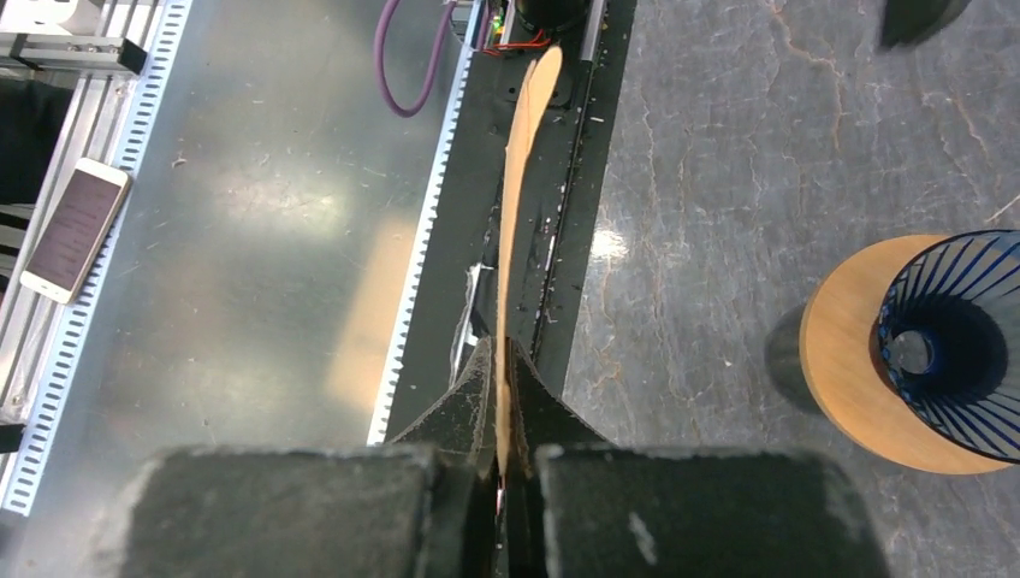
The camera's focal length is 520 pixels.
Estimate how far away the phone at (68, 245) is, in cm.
55.6
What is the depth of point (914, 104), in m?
0.413
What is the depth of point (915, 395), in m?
0.253
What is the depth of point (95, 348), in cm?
53.5
